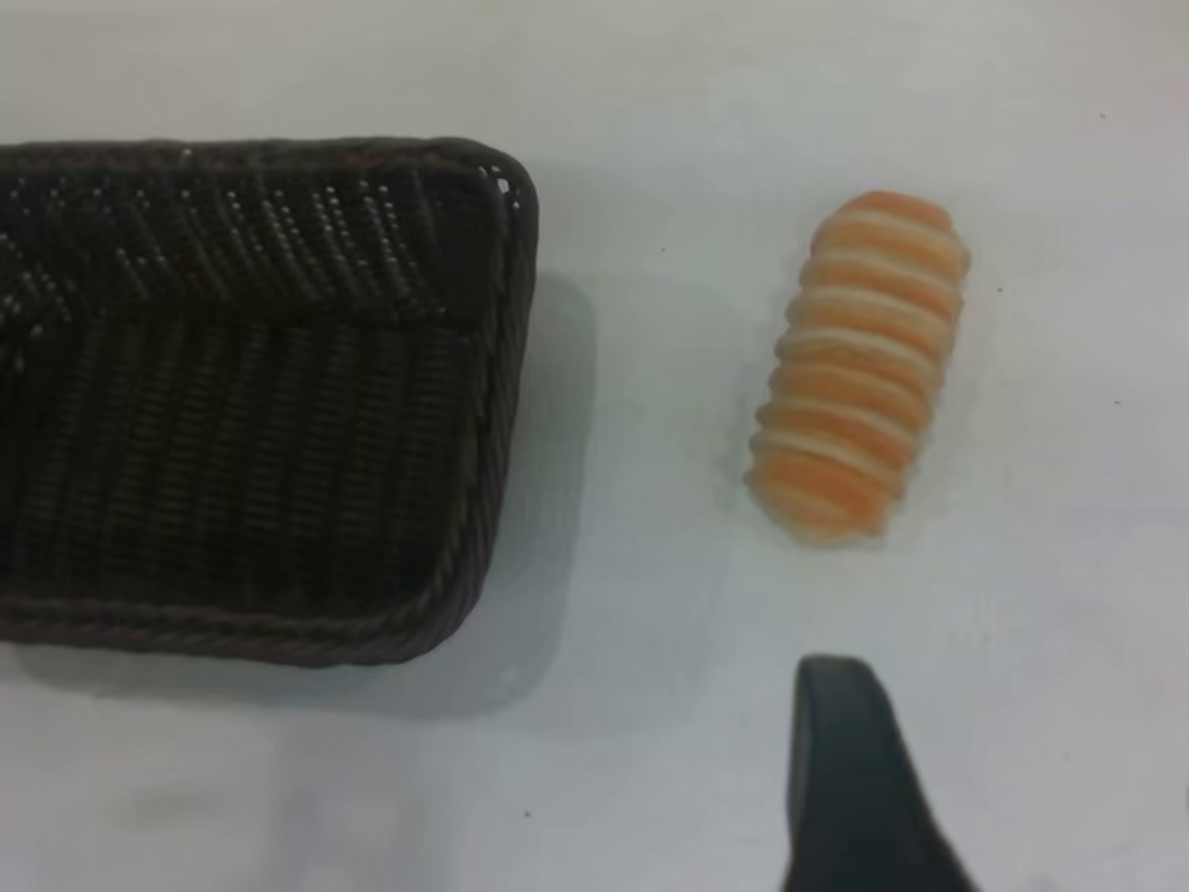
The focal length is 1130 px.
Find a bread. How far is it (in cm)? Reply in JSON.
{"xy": [859, 391], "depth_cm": 40.9}
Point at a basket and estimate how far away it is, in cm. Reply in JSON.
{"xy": [506, 355], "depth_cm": 38.1}
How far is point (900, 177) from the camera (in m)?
0.494
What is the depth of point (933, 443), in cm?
44.3
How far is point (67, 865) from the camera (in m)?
0.438
